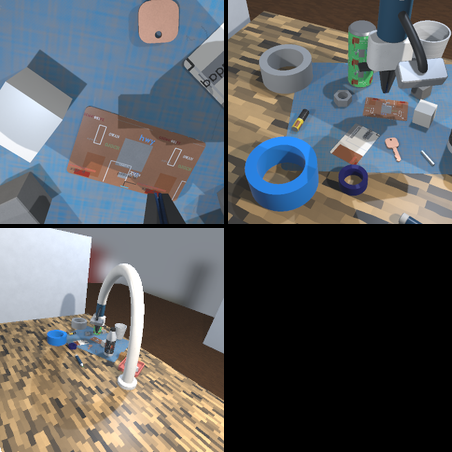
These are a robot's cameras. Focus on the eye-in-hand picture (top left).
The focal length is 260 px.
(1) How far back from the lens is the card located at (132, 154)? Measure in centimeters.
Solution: 18.0 cm
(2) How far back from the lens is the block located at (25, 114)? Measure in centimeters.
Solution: 13.5 cm
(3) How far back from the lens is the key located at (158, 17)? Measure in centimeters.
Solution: 14.5 cm
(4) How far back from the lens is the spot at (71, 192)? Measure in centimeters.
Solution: 19.4 cm
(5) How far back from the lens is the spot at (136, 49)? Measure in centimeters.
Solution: 15.5 cm
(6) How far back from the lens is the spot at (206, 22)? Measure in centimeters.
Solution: 14.9 cm
